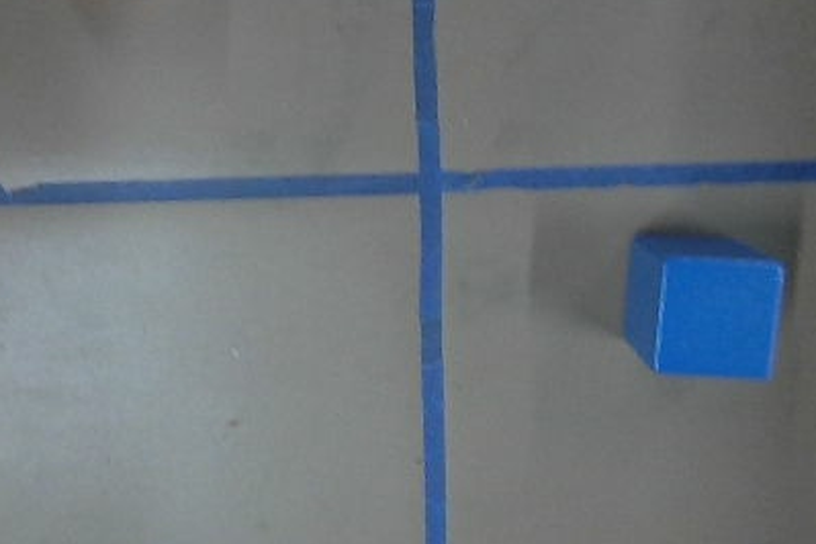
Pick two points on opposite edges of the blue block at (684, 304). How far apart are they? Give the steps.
True size ≈ 6.4 cm
Endpoints: (626, 300), (779, 311)
Apparent size = sqrt((779 - 626)^2 + (311 - 300)^2) = 153 px
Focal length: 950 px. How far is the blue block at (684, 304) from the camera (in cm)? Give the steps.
Depth = focal length * true size / apparent size = 950 * 6.4 / 153 = 39.7 cm
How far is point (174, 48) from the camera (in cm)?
41.2
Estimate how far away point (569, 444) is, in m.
0.447
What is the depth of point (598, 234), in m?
0.429
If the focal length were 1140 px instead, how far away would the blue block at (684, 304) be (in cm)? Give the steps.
Depth = focal length * true size / apparent size = 1140 * 6.4 / 153 = 47.7 cm
